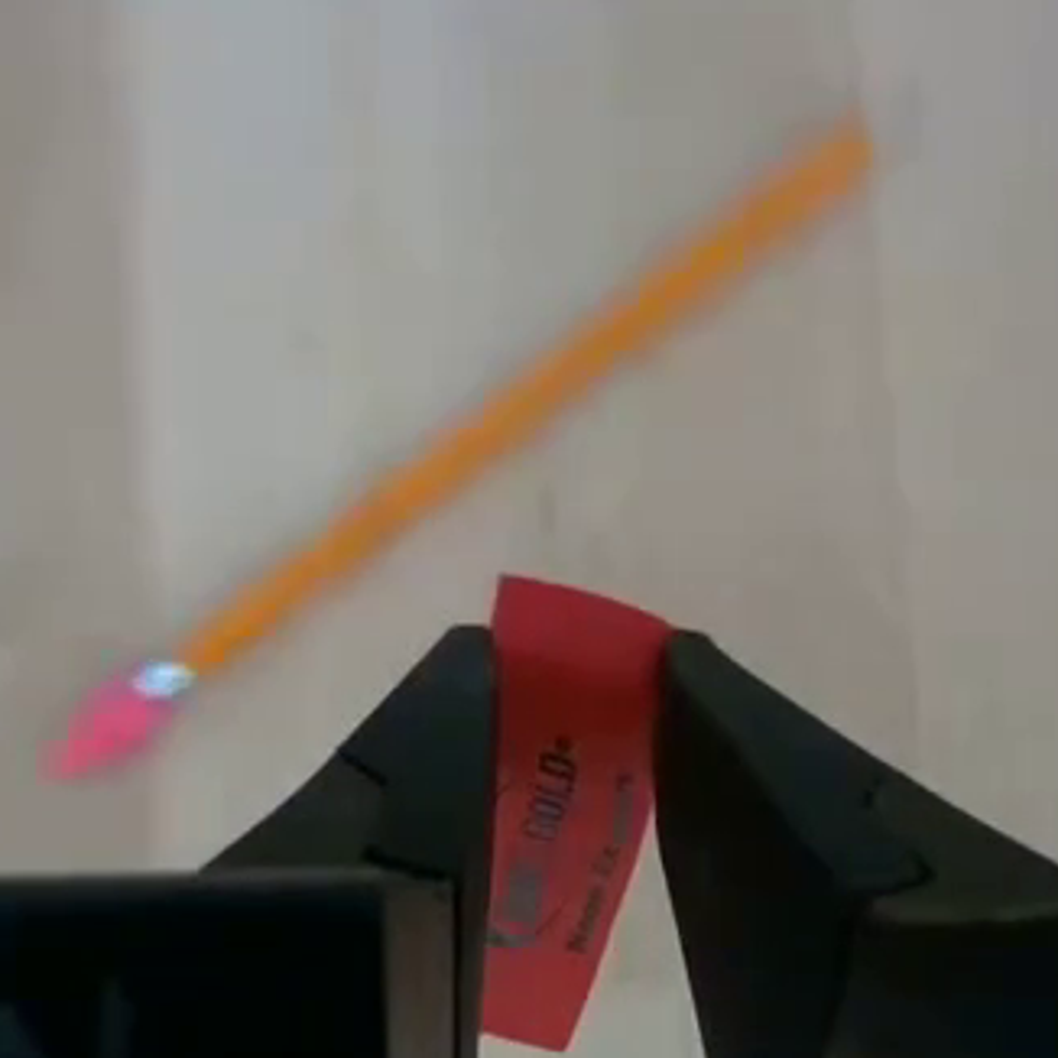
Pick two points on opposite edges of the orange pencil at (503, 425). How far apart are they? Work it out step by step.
Real size ≈ 19.6 cm
Edge pixels: (49, 773), (871, 144)
Size in pixels = √((871 − 49)² + (773 − 144)²) = 1035 px
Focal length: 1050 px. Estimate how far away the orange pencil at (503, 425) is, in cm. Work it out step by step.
Distance = focal length × real size ÷ size in pixels = 1050 × 19.6 ÷ 1035 = 19.9 cm
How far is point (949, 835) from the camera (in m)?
0.065
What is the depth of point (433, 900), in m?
0.055
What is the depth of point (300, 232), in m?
0.201
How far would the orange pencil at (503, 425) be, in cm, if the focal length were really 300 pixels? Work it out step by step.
Distance = focal length × real size ÷ size in pixels = 300 × 19.6 ÷ 1035 = 5.7 cm
